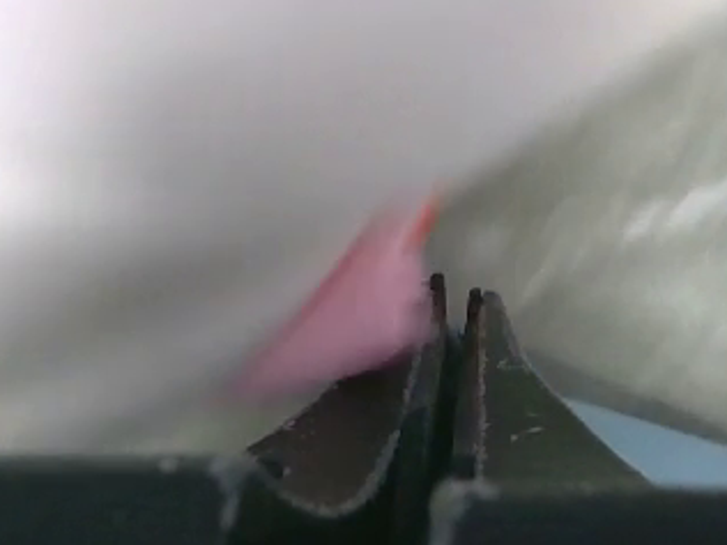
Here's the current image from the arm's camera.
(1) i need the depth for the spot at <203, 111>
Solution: About 16.2cm
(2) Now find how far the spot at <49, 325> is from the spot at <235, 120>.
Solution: About 4.8cm
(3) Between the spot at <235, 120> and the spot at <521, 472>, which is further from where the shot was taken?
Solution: The spot at <235, 120>
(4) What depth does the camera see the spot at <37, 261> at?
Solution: About 16.4cm
